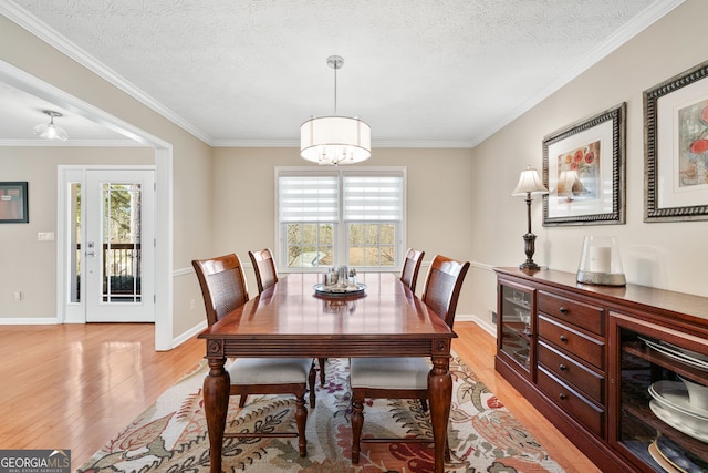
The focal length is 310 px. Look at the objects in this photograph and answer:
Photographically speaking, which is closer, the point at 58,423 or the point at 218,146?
the point at 58,423

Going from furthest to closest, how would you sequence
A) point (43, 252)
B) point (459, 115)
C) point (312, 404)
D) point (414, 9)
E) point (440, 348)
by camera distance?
point (43, 252), point (459, 115), point (312, 404), point (414, 9), point (440, 348)

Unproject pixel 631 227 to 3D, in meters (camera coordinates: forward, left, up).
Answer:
(1.96, -1.74, 0.06)

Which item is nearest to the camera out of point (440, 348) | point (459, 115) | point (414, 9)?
point (440, 348)

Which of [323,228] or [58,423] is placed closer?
[58,423]

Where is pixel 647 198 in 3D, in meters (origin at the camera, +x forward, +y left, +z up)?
(1.83, -1.72, 0.22)

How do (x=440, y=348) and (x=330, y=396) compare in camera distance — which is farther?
(x=330, y=396)

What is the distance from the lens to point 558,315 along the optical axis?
6.49 feet

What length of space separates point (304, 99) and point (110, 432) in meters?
2.91

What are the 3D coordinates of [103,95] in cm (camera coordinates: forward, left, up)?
(247, 199, 111)

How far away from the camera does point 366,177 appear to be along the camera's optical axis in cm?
435

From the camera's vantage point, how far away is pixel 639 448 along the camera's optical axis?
1441 millimetres

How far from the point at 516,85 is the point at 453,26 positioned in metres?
1.14

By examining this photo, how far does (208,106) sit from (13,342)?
340 centimetres

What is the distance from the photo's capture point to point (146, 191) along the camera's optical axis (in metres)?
4.14

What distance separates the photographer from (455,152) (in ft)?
14.3

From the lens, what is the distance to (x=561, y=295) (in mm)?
1954

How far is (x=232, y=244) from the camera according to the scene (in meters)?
4.34

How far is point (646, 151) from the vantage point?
6.00 ft

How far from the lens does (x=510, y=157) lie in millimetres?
3416

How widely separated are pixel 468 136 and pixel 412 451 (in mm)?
3688

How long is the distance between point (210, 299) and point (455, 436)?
1633mm

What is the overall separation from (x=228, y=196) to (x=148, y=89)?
171cm
